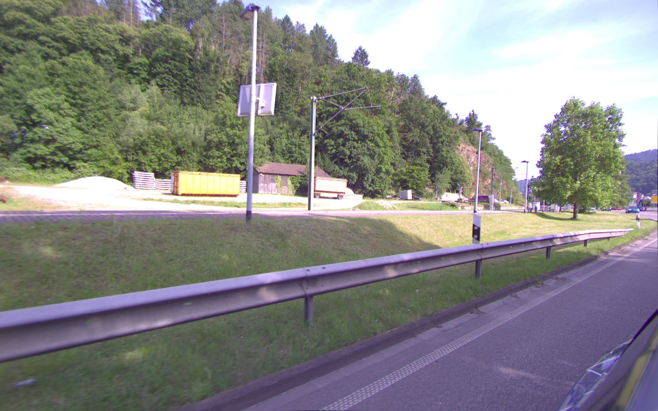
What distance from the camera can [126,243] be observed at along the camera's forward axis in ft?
16.5

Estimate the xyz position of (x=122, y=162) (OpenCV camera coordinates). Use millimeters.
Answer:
(-33319, -6124, 56041)

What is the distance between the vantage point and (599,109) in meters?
31.4

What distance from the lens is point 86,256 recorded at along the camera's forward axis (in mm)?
4490

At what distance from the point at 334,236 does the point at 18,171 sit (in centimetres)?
6024

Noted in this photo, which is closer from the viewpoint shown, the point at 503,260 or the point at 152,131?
the point at 503,260

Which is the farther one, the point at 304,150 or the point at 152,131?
the point at 304,150

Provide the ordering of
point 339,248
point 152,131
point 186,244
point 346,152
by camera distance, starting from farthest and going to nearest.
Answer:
point 346,152
point 152,131
point 339,248
point 186,244

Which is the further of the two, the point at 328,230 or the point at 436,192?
the point at 436,192

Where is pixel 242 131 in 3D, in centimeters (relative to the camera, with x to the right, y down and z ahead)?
(-1516, -1249, 6288)

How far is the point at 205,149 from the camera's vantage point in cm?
6731

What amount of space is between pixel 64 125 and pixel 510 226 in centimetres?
6276

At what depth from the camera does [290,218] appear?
8435 mm

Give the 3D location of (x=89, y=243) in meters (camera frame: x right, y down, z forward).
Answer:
(-3.28, 0.56, 4.75)

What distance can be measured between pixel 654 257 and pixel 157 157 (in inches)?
2431

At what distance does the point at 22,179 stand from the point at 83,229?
193 feet

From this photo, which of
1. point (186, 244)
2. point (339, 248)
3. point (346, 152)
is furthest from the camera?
point (346, 152)

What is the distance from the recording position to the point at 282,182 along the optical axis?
62210 mm

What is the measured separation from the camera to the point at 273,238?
689 cm

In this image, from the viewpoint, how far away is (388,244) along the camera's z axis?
8.90 metres

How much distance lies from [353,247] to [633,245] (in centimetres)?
1217

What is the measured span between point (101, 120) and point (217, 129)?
753 inches

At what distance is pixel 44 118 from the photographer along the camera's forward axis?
167 feet
